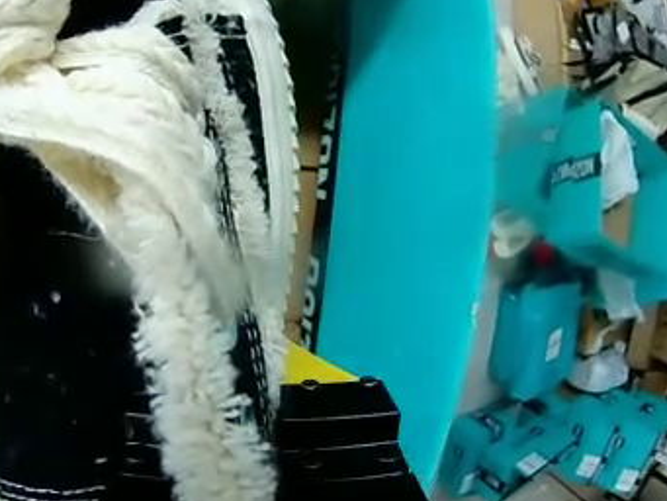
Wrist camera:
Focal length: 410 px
1. What distance is the spot at 417,206 from the camera at?
Options: 7.5 inches | 15.7 inches | 33.0 inches | 3.6 inches
7.5 inches
2. Distance of the shoebox floor located at 392,122 from the lens?
Options: 11.6 inches | 8.1 inches
8.1 inches
3. Need depth of the spot at 392,374 from the camera.
Options: 25.4 inches | 17.3 inches | 11.8 inches | 8.1 inches
8.1 inches
4. Along the viewing direction, how far away is the spot at 560,404?
Options: 12.3 inches | 53.0 inches | 25.5 inches
53.0 inches
5. Which is closer to where the photo was taken from, the spot at 474,214 or the spot at 578,398?
Options: the spot at 578,398 | the spot at 474,214
the spot at 474,214
6. Depth of the spot at 581,321 from the viewer?
Options: 23.5 inches | 229.8 inches | 107.4 inches | 50.2 inches
50.2 inches
7. How far away from the viewer does the spot at 605,361 sit?
Options: 49.2 inches | 28.3 inches | 16.3 inches
49.2 inches
